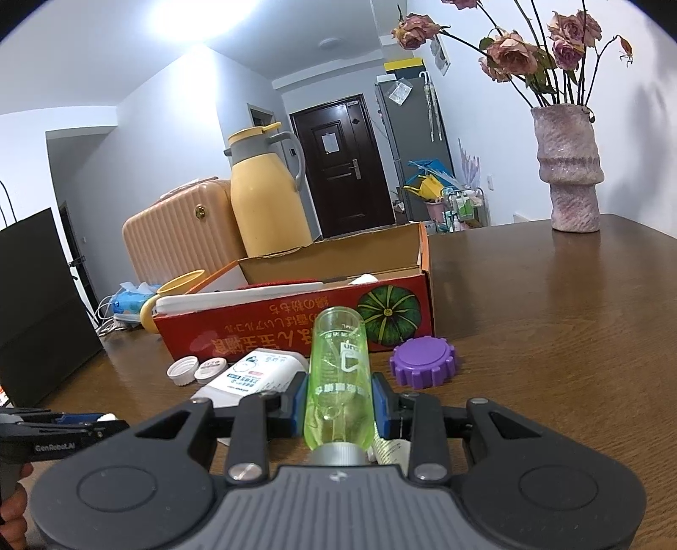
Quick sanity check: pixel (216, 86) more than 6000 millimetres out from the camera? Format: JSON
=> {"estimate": false}
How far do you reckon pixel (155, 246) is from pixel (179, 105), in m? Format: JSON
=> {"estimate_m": 2.791}
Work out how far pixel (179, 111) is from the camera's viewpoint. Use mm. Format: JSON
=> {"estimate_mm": 2384}
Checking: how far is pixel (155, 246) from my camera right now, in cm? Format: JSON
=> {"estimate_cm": 62.0}
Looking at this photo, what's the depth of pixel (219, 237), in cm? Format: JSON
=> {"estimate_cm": 59.5}
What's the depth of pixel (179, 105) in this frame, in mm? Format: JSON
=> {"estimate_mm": 2358}
